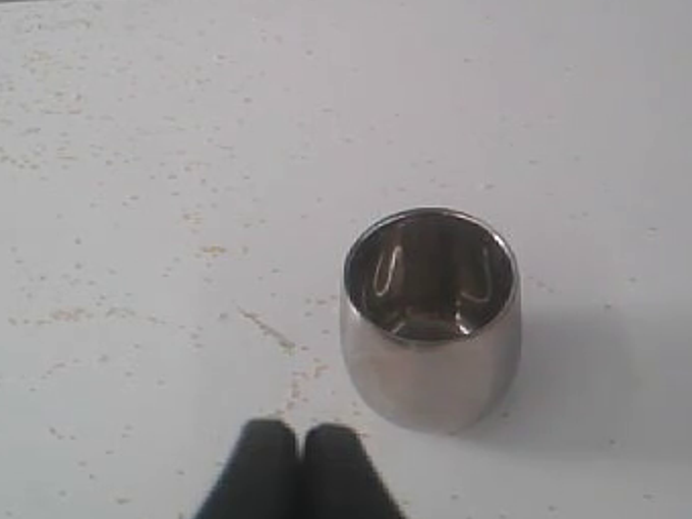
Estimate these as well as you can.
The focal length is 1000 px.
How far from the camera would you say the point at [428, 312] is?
approx. 470 millimeters
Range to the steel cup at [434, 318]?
approx. 474 millimeters
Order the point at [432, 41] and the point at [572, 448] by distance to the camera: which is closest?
the point at [572, 448]
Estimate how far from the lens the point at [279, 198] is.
approx. 541 millimeters
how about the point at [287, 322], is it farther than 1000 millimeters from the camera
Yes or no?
no
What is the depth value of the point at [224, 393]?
approx. 463 millimeters
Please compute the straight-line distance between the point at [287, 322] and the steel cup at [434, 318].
approx. 71 millimeters
